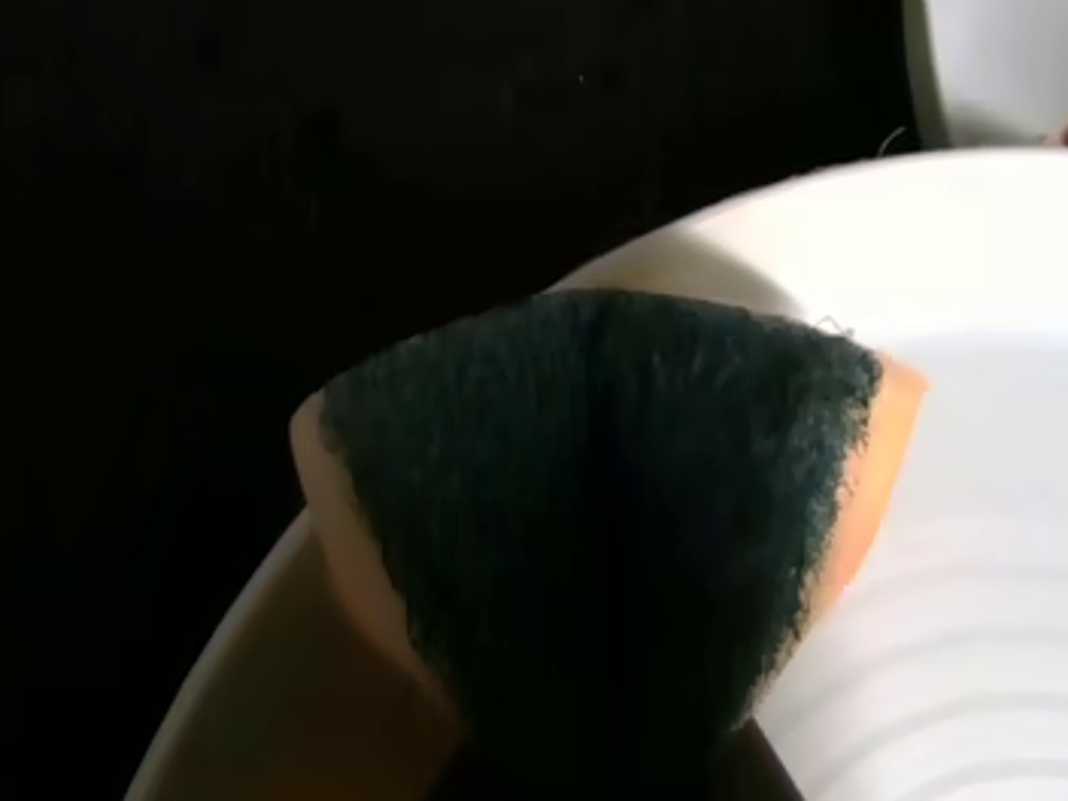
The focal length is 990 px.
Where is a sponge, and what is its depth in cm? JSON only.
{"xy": [596, 471], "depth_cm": 7.8}
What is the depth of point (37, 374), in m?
0.10
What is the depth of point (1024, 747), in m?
0.10
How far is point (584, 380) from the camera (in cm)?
8.0
